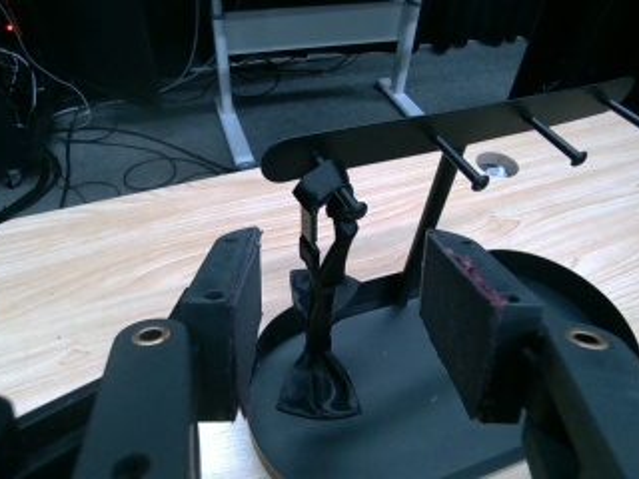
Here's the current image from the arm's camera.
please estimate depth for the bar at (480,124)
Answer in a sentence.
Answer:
The bar at (480,124) sits about 23.6 cm away.
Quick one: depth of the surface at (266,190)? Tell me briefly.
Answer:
Somewhere near 46.7 cm.
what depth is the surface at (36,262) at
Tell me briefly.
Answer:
About 38.2 cm from the camera.
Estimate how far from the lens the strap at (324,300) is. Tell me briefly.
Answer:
Estimated at 25.4 cm.
